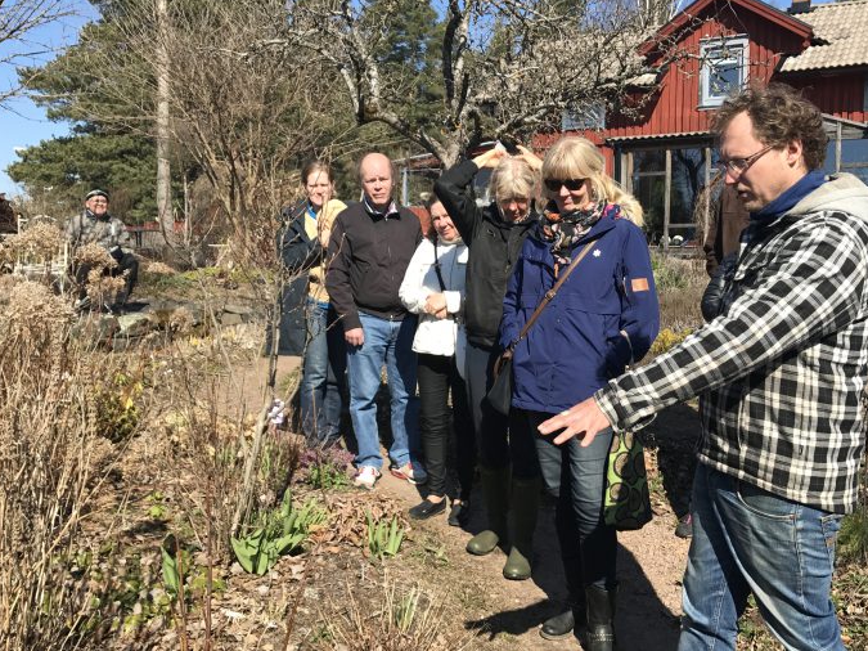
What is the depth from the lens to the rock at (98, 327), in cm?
448.0
